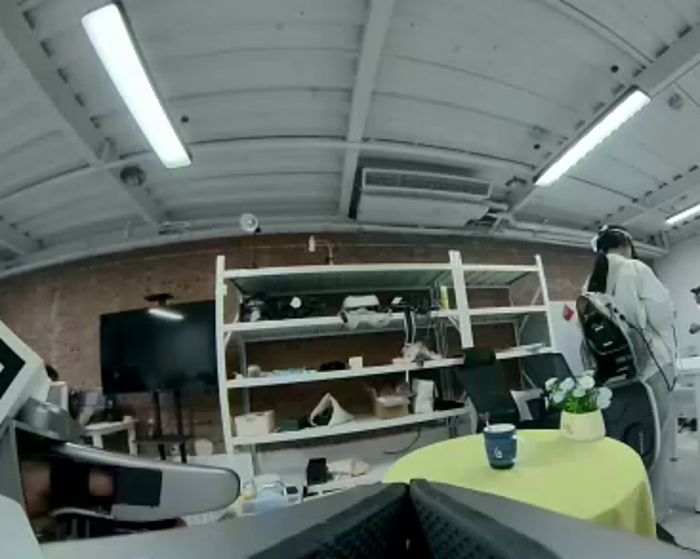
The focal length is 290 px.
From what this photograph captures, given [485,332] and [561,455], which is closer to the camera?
[561,455]

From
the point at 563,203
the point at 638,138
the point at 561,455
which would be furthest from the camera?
the point at 563,203

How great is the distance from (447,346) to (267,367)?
6.330ft

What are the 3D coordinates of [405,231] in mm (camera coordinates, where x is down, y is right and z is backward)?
(-563, 626, -3339)

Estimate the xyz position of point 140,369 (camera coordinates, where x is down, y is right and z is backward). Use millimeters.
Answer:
(735, -1986, -2400)

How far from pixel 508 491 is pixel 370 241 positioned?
3068 millimetres

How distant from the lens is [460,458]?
0.67m

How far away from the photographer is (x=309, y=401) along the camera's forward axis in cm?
273.5

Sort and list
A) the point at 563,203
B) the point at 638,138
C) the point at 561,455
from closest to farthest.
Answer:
the point at 561,455
the point at 638,138
the point at 563,203

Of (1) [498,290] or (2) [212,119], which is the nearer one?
(2) [212,119]

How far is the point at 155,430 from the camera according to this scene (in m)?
2.30

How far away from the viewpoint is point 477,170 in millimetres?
2957

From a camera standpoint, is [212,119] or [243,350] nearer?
[212,119]

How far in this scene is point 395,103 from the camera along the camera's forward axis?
7.398ft

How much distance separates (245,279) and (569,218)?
451.7 cm

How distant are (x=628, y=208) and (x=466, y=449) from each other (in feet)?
16.11

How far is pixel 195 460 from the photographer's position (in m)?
2.44

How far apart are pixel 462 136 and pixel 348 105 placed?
1085 mm

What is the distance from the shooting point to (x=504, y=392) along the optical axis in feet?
6.81

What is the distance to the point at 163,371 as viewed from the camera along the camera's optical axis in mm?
2408

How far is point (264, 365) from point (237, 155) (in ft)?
6.63

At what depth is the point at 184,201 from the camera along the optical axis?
10.624ft

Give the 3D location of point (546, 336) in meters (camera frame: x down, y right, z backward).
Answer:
(0.550, 2.082, -2.584)
